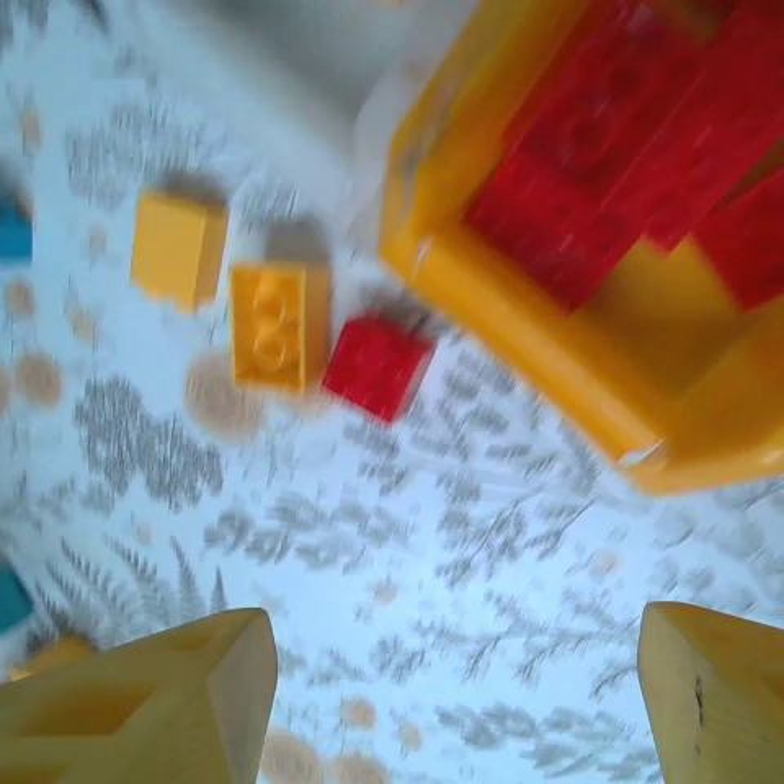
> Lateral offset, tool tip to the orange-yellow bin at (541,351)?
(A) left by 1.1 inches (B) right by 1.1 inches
(B)
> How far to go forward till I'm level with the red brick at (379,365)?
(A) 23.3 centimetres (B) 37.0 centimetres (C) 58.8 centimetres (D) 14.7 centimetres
(D)
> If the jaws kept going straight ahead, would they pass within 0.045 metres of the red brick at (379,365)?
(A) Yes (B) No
(A)
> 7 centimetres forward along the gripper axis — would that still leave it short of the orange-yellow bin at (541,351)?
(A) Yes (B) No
(A)
